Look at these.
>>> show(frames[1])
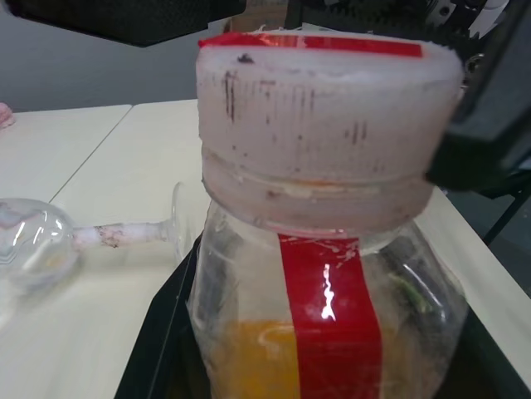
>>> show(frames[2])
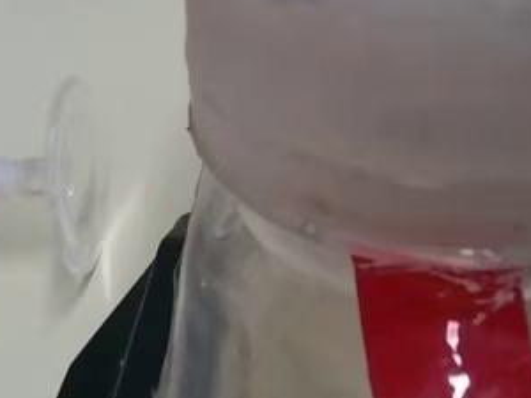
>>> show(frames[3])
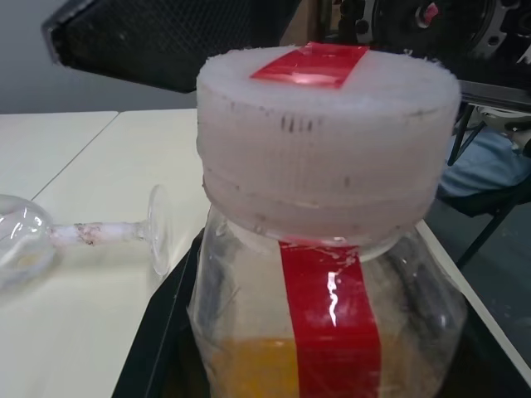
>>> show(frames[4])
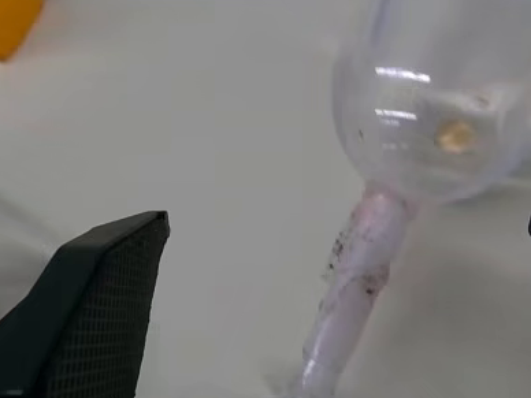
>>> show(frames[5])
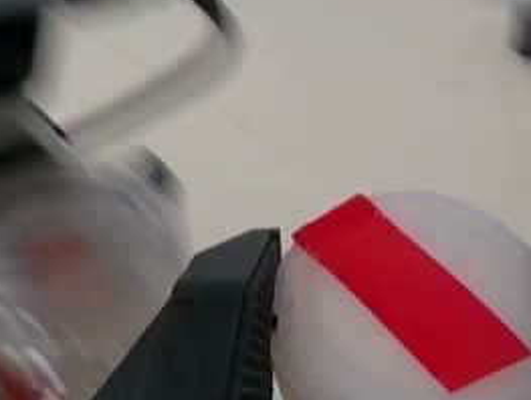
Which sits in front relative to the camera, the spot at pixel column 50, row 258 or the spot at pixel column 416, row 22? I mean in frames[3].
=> spot at pixel column 416, row 22
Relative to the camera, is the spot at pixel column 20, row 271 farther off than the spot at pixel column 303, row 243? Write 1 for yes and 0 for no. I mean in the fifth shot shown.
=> 1
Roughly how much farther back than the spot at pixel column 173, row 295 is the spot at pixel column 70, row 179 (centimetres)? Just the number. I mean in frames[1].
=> 30.6
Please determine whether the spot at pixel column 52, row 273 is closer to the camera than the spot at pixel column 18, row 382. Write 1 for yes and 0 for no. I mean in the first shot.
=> 0
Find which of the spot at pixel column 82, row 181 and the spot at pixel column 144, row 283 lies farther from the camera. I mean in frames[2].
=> spot at pixel column 82, row 181
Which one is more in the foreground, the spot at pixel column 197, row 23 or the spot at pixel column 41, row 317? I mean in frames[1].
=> spot at pixel column 197, row 23
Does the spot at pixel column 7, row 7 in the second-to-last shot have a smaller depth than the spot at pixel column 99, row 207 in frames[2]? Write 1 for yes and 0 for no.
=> 0
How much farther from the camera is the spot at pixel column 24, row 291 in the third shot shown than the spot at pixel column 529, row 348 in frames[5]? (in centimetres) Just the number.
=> 15.5
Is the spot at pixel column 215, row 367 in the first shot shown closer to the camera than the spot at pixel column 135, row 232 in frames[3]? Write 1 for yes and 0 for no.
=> 1
